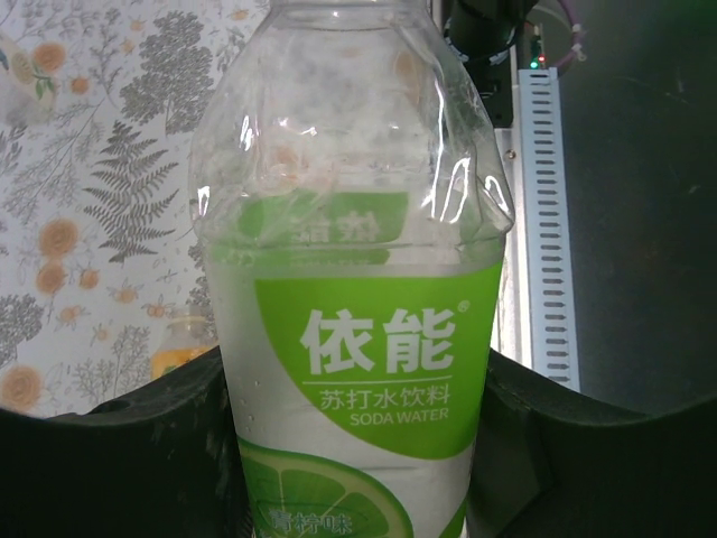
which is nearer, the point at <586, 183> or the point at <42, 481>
point at <42, 481>
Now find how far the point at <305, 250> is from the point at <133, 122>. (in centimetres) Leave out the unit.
48.1
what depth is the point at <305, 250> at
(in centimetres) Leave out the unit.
7.0
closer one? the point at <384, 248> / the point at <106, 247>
point at <384, 248>
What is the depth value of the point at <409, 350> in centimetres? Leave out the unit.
7.4
